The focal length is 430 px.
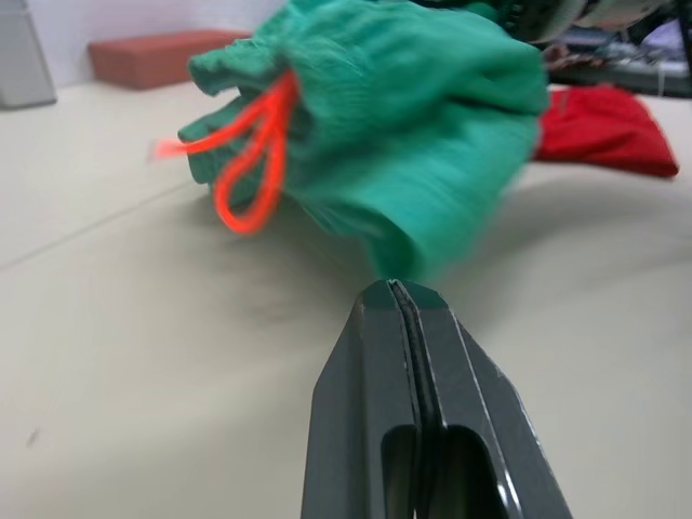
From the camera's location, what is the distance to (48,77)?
0.506m

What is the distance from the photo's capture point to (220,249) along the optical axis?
9.71 inches

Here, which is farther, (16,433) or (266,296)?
(266,296)

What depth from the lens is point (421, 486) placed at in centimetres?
6.1

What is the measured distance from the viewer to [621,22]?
0.810ft

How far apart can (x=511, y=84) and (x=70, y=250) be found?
25.0 cm

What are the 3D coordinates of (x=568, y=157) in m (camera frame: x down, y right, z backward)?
(-0.092, 0.200, -0.378)

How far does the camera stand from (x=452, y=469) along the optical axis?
5.9 cm

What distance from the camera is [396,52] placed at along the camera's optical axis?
163mm

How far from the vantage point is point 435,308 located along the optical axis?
0.253ft

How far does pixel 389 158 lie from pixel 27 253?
0.218 meters

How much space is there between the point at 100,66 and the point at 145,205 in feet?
1.542

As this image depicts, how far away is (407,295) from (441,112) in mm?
114

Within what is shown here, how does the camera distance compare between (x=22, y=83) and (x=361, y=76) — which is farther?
(x=22, y=83)

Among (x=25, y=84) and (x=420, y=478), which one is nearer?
(x=420, y=478)

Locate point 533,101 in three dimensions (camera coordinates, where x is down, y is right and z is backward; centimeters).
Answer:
(-7.0, 8.2, -18.4)

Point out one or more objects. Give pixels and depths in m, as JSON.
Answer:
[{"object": "shorts", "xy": [410, 119], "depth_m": 0.167}]

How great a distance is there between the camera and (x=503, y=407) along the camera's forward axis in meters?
0.061
